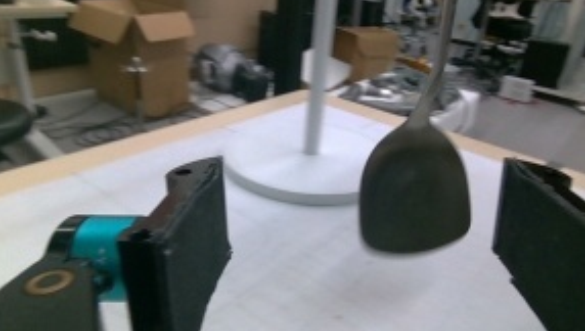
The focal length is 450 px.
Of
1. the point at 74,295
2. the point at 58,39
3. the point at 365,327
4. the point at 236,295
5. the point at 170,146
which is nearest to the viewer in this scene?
the point at 74,295

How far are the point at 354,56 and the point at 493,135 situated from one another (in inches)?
37.80

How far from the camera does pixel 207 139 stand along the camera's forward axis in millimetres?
574

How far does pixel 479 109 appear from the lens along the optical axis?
2.947m

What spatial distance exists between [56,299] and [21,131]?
1.251 m

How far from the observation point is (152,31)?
2134mm

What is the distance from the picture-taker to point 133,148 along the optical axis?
1.778 ft

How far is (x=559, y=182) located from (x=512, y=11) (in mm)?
4276

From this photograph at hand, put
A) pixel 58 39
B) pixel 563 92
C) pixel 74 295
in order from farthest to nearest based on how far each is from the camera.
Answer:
1. pixel 563 92
2. pixel 58 39
3. pixel 74 295

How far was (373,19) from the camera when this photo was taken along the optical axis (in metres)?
4.077

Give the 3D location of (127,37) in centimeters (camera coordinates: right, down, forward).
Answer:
(-79.3, -62.0, 219.9)

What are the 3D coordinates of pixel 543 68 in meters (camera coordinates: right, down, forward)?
(1.961, -0.761, 3.345)

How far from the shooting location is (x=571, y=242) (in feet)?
0.240

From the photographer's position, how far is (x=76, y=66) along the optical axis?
2.578 metres

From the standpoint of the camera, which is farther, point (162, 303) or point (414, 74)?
point (414, 74)

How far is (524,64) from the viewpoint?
341.9cm

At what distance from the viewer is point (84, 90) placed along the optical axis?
266.0 cm

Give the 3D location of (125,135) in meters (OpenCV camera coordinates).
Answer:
(-0.792, -0.142, 2.172)

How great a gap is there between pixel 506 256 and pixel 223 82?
2.715 m

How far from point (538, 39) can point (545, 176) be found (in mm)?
3874

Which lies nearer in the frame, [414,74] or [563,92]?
[414,74]

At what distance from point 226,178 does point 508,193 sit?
1.336 feet
